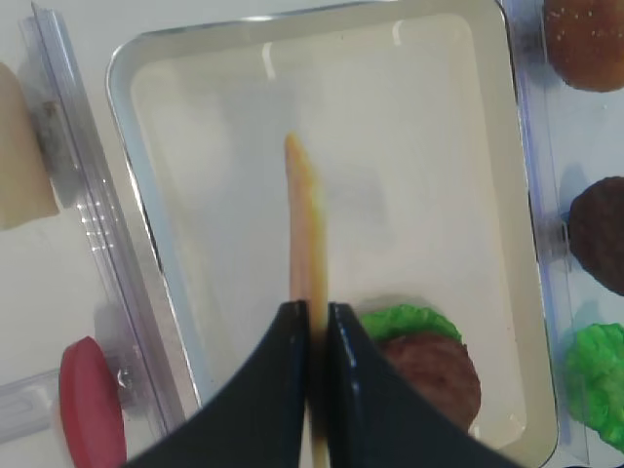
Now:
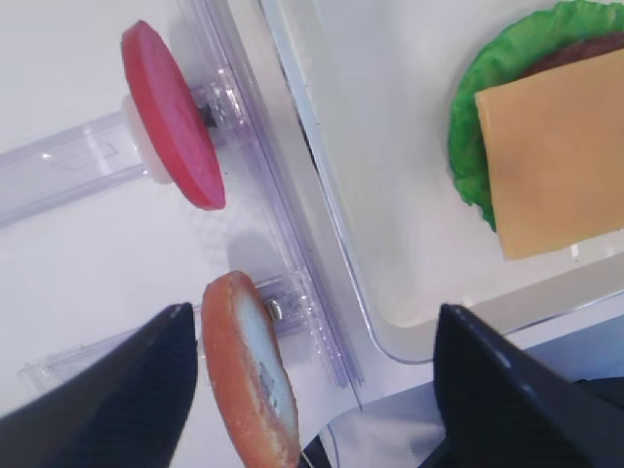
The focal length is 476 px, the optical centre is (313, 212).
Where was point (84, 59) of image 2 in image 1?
[10, 337]
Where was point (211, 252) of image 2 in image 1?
out of view
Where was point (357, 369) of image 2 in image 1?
out of view
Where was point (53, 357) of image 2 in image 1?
out of view
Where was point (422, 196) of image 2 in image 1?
hidden
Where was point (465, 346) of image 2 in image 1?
on the gripper
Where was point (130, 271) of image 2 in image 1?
out of view
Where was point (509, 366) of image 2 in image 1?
on the gripper
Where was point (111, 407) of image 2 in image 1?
on the gripper
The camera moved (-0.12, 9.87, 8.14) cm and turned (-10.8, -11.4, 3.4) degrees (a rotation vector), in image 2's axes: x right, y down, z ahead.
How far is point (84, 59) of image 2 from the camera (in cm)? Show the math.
Match in image 1: (10, 337)
Lens distortion: small
Without the rotation = (10, 337) rotated by (10.8, 11.4, -3.4) degrees = (141, 250)
Parallax in y = 250 − 59 = 191 px
Pixels from centre = 250 − 212 = 38 px
Depth = (focal length × move down − pixels from centre × move ahead) ÷ parallax = (476 × 9.87 − 38 × 8.14) ÷ 191 = (4698.12 − 309.32) ÷ 191 = 4388.8 ÷ 191 = 23.0 cm
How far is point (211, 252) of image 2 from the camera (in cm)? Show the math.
Match in image 1: out of view, so can't triangulate
Depth by eye ≈ 26.9 cm
